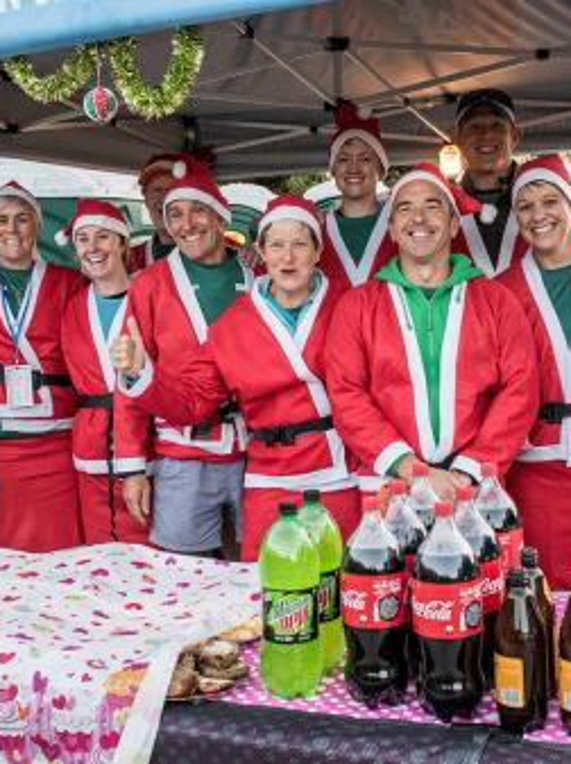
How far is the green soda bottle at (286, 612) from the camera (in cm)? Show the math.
Opposite edges: (287, 501), (292, 699)
True span: about 38.6 cm
Span in pixels = sqrt((292 - 287)^2 + (699 - 501)^2) = 198 px
Focal length: about 990 px
Depth = focal length * true span / span in pixels = 990 * 38.6 / 198 = 193.0 cm
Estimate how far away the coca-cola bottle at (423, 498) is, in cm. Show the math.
Opposite edges: (417, 473), (428, 530)
True span: about 12.5 cm
Span in pixels = sqrt((428 - 417)^2 + (530 - 473)^2) = 58 px
Depth = focal length * true span / span in pixels = 990 * 12.5 / 58 = 213.4 cm
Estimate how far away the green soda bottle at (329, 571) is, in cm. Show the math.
Opposite edges: (315, 490), (342, 668)
True span: about 37.3 cm
Span in pixels = sqrt((342 - 315)^2 + (668 - 490)^2) = 180 px
Depth = focal length * true span / span in pixels = 990 * 37.3 / 180 = 205.2 cm
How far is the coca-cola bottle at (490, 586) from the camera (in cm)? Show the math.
Opposite edges: (458, 492), (492, 684)
True span: about 37.5 cm
Span in pixels = sqrt((492 - 458)^2 + (684 - 492)^2) = 195 px
Depth = focal length * true span / span in pixels = 990 * 37.5 / 195 = 190.4 cm
